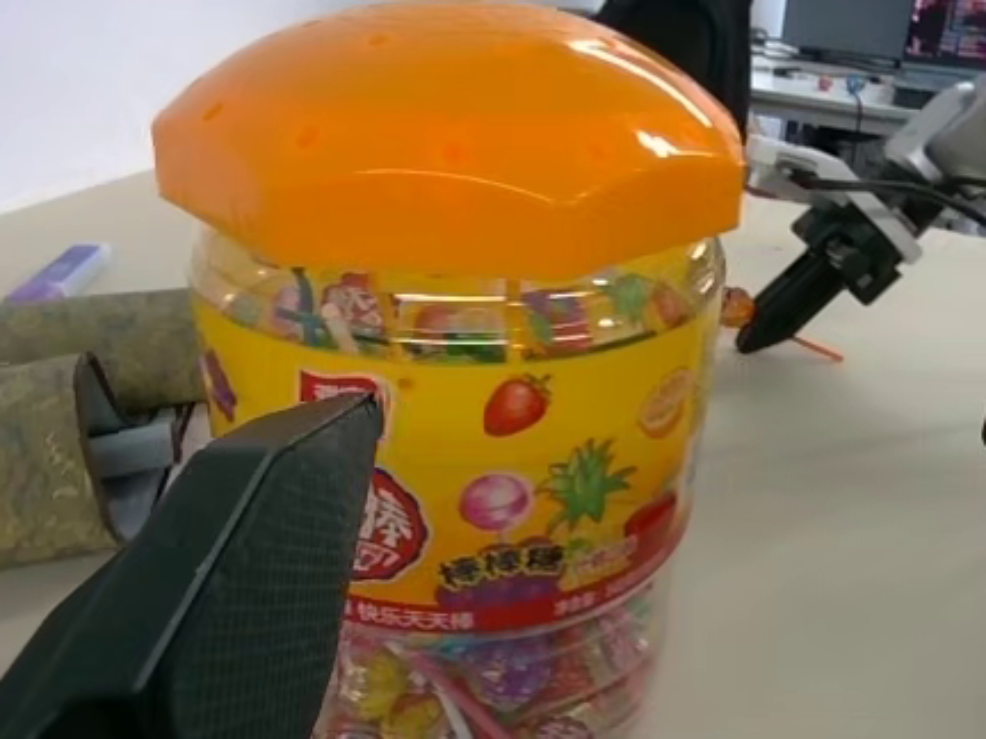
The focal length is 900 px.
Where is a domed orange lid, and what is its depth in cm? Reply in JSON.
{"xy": [485, 137], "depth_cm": 16.2}
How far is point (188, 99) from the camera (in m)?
0.18
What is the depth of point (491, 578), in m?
0.20
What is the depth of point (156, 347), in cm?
41.7
